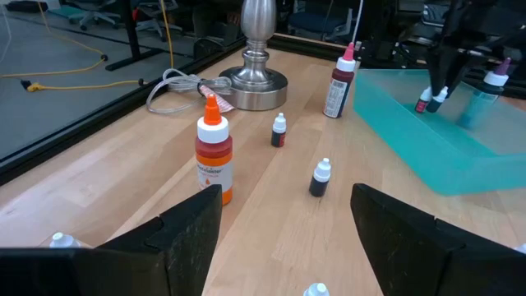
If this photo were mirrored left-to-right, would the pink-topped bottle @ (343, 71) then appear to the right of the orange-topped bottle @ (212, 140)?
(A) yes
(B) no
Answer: B
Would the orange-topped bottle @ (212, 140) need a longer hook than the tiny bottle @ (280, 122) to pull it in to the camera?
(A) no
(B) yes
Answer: A
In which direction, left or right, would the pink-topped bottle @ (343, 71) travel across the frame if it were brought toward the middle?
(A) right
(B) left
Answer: B
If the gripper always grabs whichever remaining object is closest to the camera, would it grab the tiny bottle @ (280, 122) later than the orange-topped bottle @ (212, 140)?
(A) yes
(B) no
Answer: A
